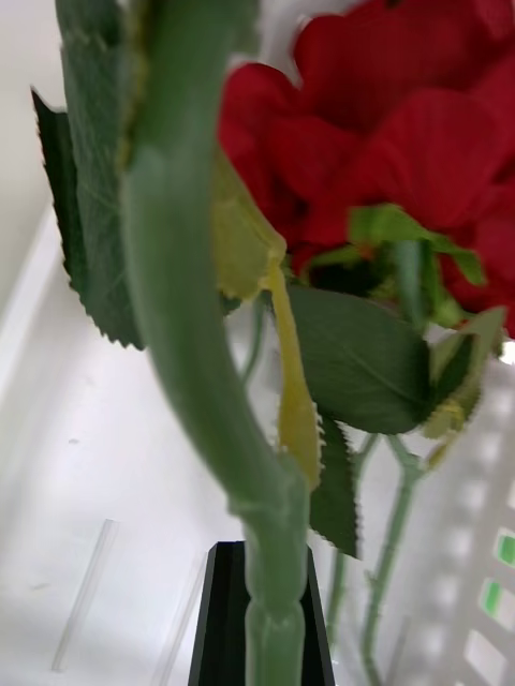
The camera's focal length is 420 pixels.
The spot at pixel x=44, y=594 has a depth from the camera of 0.20 m.
From the viewpoint of this photo, the spot at pixel x=24, y=140 is 0.22 m away.
In this image, the depth of the spot at pixel x=397, y=481 is roughly 0.22 m.
The segment joining the spot at pixel x=44, y=594 and the spot at pixel x=105, y=530 has a length of 0.04 m.
The camera sees the spot at pixel x=34, y=667 at a depth of 0.20 m.
The distance of the spot at pixel x=24, y=140 from the spot at pixel x=397, y=481 is about 0.27 m.
